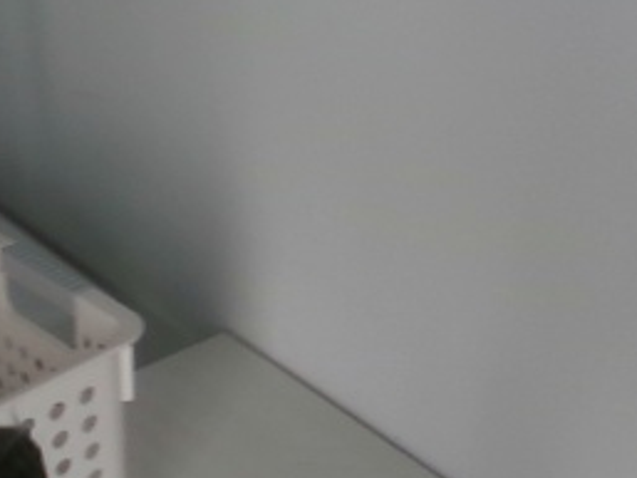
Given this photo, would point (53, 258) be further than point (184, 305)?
Yes

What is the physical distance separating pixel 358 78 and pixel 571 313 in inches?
6.29

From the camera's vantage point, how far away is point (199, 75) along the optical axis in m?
0.678

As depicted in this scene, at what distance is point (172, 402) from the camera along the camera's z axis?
705 mm

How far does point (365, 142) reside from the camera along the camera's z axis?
580 mm

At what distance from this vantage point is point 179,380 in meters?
0.727

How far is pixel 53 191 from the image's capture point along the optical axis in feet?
2.918

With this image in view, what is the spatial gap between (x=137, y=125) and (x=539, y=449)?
35.3 cm

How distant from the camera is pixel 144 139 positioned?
75.5 cm

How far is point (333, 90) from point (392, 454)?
216 mm

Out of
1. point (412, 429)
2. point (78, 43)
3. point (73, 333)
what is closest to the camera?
point (73, 333)

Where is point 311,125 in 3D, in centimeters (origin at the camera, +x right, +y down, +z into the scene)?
(-0.4, -6.2, 61.1)

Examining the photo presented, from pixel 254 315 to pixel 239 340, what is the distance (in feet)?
0.134

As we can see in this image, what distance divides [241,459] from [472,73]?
27.5 centimetres

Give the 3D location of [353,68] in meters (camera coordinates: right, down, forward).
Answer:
(0.018, -0.087, 0.569)

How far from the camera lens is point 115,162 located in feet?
2.610

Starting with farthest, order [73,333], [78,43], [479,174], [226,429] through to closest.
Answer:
[78,43] > [226,429] > [73,333] > [479,174]

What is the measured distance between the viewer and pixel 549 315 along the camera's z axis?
521mm

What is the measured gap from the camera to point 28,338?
57.3cm

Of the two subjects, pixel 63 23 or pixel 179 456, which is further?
pixel 63 23

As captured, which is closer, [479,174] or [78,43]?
[479,174]

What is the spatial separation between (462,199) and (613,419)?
12.3cm

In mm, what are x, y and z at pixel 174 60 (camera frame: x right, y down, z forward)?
(-89, -111, 694)
